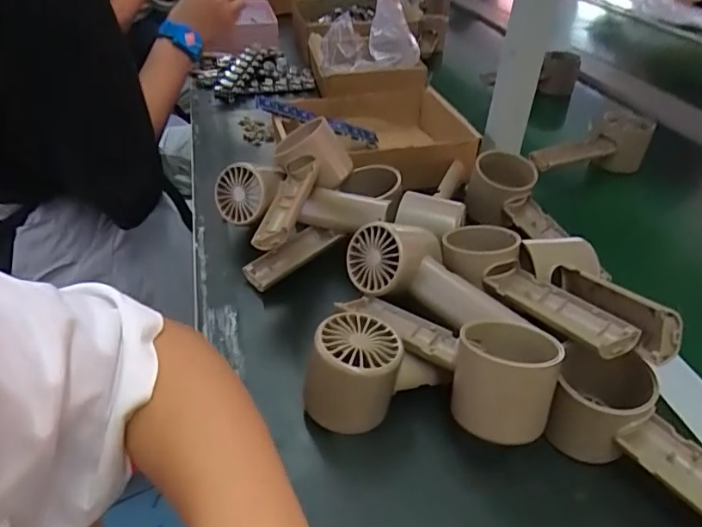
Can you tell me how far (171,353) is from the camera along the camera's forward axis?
290 millimetres

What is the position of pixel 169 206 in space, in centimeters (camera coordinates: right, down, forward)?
(-27.2, -8.6, 81.5)

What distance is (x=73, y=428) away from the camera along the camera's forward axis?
0.263 metres

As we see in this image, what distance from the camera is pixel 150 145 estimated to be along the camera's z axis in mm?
721

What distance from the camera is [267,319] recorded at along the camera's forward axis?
17.14 inches

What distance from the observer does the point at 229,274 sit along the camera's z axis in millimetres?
470

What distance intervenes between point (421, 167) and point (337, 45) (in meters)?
0.437

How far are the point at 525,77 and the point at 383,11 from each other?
349mm

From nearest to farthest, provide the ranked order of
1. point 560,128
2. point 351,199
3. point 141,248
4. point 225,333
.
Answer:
point 225,333, point 351,199, point 141,248, point 560,128

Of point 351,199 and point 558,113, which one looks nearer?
point 351,199

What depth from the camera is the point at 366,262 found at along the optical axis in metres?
0.410

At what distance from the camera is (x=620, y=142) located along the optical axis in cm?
63.1

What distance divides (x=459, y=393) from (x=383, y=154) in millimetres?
296

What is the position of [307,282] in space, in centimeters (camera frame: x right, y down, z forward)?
(-3.6, 1.6, 44.7)

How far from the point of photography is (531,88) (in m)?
0.558

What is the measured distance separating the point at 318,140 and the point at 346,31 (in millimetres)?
500

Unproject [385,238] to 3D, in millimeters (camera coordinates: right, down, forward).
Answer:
(26, -19, 402)

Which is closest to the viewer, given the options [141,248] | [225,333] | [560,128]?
[225,333]

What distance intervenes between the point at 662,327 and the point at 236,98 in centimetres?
68.0

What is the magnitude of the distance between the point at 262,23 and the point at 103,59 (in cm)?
37.4

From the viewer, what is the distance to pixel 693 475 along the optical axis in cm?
29.9

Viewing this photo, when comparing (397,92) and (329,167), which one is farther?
(397,92)

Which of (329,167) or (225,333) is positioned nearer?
(225,333)
